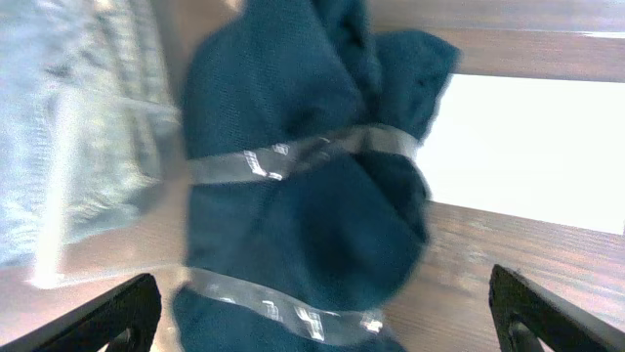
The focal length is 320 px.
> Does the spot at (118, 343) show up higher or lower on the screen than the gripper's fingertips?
In the picture, the spot at (118, 343) appears lower than the gripper's fingertips.
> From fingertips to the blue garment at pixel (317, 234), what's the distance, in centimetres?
It measures 2.8 cm.
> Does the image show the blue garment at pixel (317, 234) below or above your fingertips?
The blue garment at pixel (317, 234) appears above the fingertips in the image.
